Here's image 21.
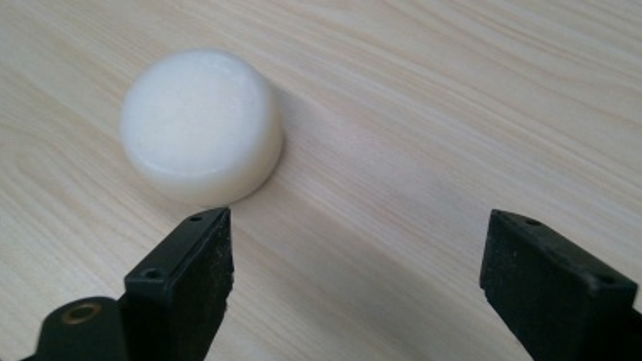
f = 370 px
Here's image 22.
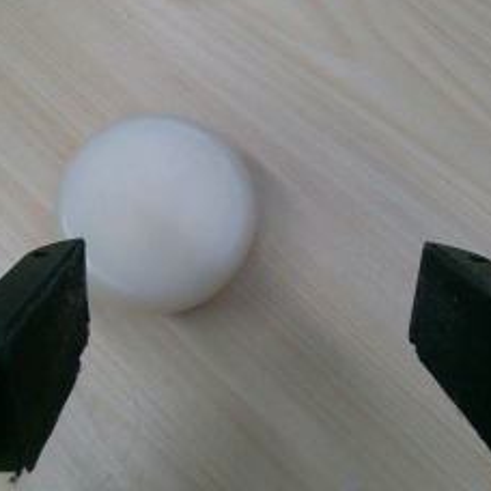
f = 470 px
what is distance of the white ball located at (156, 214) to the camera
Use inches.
5.7 inches
